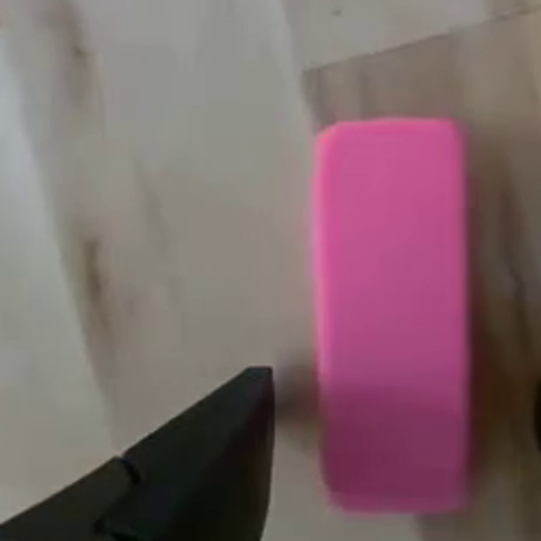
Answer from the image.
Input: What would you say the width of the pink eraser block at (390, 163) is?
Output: 2.1 cm, roughly.
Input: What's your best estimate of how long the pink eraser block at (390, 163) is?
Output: About 5.5 cm.
